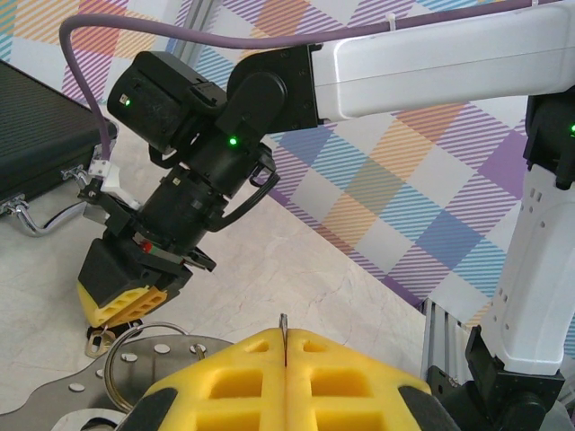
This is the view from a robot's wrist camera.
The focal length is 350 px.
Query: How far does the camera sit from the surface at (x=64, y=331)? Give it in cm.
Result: About 29 cm.
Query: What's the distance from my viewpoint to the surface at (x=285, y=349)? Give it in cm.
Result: It's roughly 8 cm from the lens.
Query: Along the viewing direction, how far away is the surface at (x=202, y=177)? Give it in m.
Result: 0.28 m from the camera.
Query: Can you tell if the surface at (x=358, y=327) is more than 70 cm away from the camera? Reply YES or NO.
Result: NO
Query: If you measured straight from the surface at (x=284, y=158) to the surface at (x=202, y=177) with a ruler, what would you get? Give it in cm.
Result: Somewhere around 51 cm.
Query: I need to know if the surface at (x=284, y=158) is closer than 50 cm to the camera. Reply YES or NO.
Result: NO
